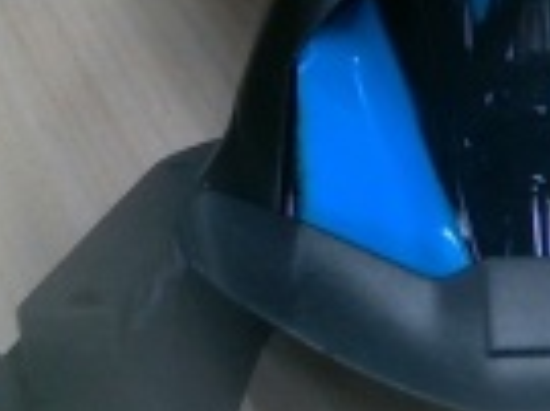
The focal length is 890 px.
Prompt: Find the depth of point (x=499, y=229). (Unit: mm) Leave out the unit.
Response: 68

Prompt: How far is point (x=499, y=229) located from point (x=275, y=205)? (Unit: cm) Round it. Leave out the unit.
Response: 2

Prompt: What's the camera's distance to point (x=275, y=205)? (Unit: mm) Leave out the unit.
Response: 72

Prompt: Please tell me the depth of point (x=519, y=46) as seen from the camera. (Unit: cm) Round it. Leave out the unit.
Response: 7

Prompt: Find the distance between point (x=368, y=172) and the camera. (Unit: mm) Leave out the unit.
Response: 73

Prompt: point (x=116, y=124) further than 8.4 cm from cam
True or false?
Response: true

